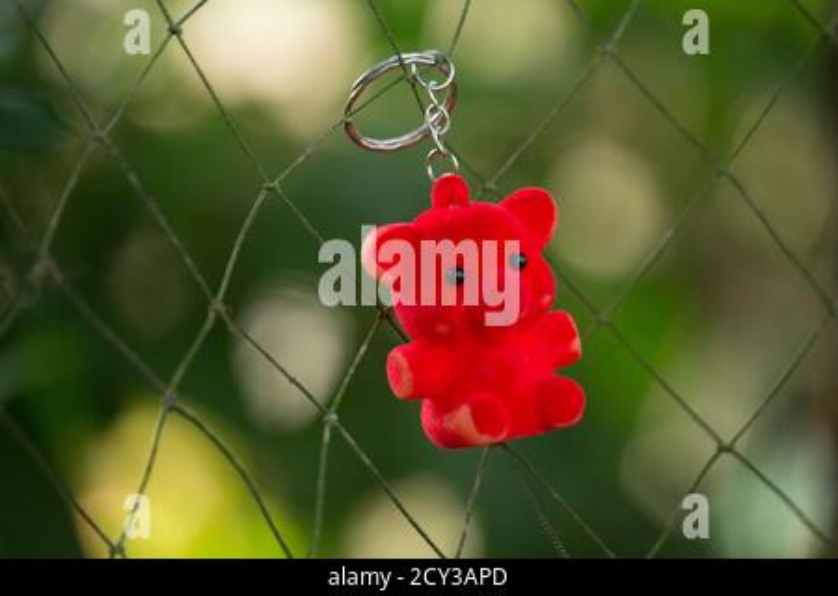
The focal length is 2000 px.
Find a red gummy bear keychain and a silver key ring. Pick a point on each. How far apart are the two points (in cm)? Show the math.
Red gummy bear keychain: pixel (473, 295), depth ≈ 38.7 cm
Silver key ring: pixel (380, 71), depth ≈ 40.5 cm
Offset across the image ≈ 4.9 cm
Depth offset = 40.5 − 38.7 = 1.8 cm
Distance = √(offset across the image² + depth offset²) = √(4.9² + 1.8²) = 5.2 cm
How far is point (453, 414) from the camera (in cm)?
39.0
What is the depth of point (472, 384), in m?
0.393
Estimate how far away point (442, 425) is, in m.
0.393
